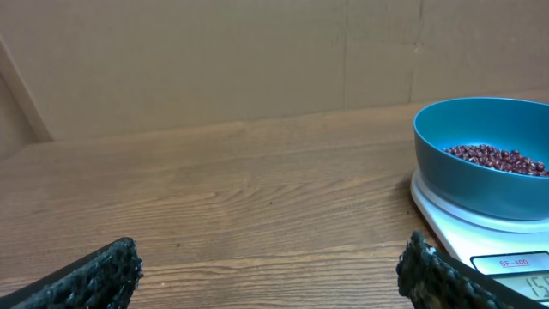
In the wrist camera image, what side-to-side and up-down translation aligns the tool tip with the display at (528, 283) in cm? Return JSON. Positive means right and down. -> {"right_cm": 21, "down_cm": 12}
sideways move needed to align with the bowl at (502, 123) in cm? Return JSON. Positive means right. -> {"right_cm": 27}
On which side, left or right, of the fingers is the scale at (500, 245)? Return JSON. -> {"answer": "right"}
how far do the fingers have to go forward to get to the display at (528, 283)
[cm] Return JSON. -> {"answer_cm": 9}
Along the tool's pointing axis, how far past the tip is the bowl at (502, 123) in cm? Return JSON. -> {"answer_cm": 25}
